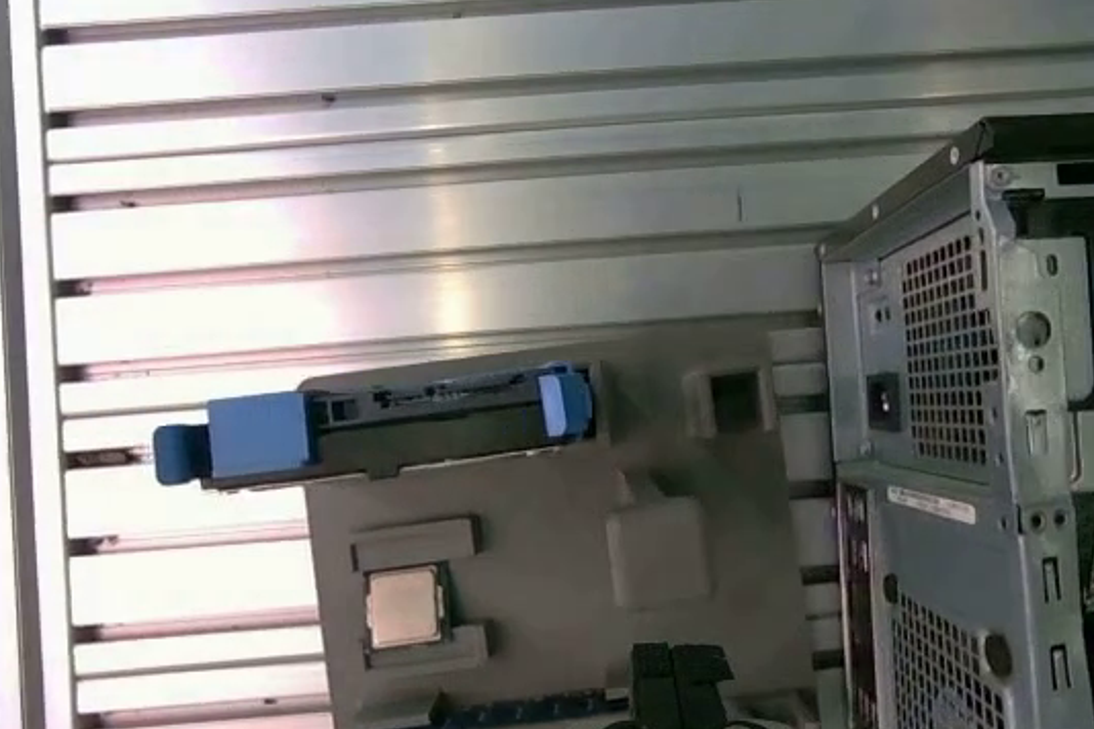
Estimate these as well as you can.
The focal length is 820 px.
The estimated width of the small square chip is 3.4 cm.
The 3D distance between the disk located at [382, 429] and the small square chip located at [404, 609] comes to 16.3 cm.
The distance between the lens and the small square chip is 35.6 cm.
